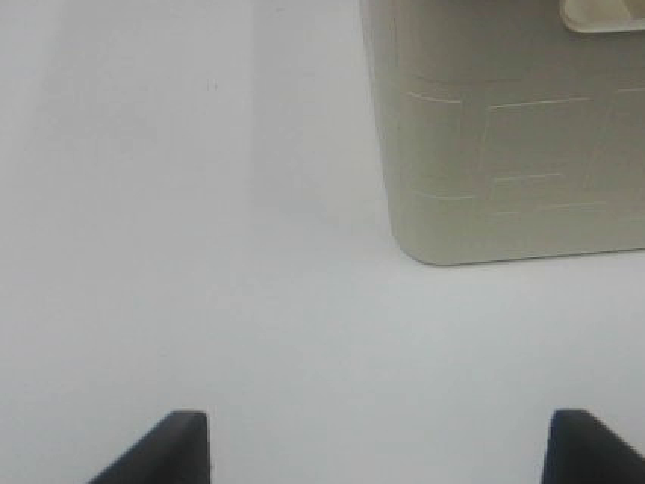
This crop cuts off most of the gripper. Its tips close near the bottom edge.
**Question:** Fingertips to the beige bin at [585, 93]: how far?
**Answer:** 277mm

